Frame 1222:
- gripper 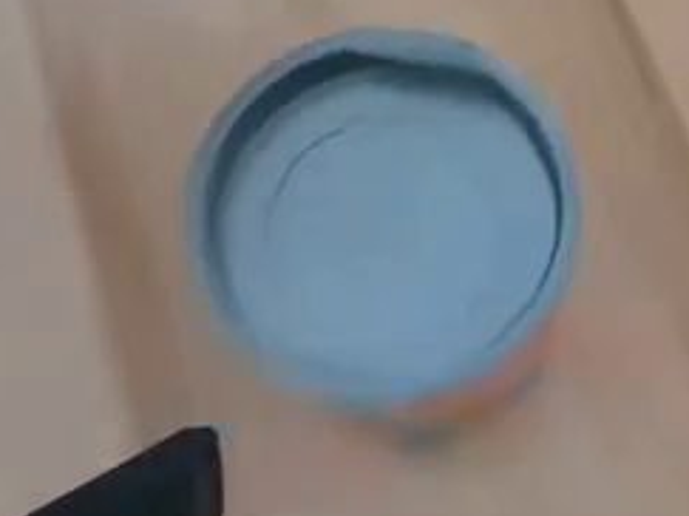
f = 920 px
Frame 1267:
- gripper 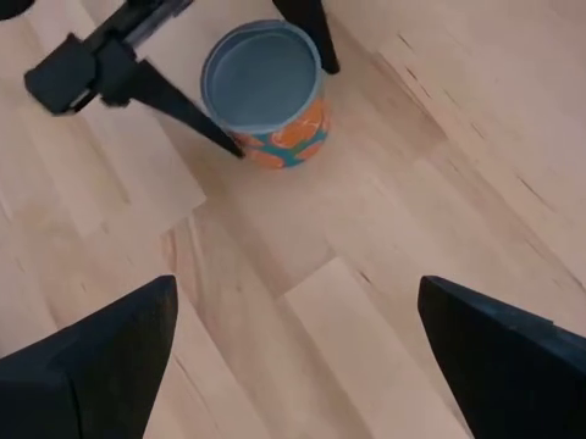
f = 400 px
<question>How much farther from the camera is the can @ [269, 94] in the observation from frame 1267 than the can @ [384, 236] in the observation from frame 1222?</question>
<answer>0.054 meters.</answer>
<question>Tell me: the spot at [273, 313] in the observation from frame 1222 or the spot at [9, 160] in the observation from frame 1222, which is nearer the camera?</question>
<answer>The spot at [273, 313] in the observation from frame 1222.</answer>
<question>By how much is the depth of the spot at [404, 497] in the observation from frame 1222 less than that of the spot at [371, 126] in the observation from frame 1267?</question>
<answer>0.058 meters.</answer>
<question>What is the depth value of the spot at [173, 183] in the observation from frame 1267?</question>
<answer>About 0.261 meters.</answer>
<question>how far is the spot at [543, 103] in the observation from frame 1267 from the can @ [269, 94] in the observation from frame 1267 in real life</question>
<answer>About 0.154 meters.</answer>
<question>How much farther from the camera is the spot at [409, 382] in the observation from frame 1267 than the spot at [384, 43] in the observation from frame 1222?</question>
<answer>0.059 meters.</answer>
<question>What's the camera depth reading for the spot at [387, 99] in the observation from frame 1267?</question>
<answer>About 0.246 meters.</answer>
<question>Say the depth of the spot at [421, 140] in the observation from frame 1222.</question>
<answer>About 0.151 meters.</answer>
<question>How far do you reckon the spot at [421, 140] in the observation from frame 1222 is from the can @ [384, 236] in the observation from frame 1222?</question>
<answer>About 0.017 meters.</answer>
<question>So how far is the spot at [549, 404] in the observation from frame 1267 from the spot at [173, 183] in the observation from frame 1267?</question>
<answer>About 0.236 meters.</answer>
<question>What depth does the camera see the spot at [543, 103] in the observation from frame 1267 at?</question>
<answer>About 0.229 meters.</answer>
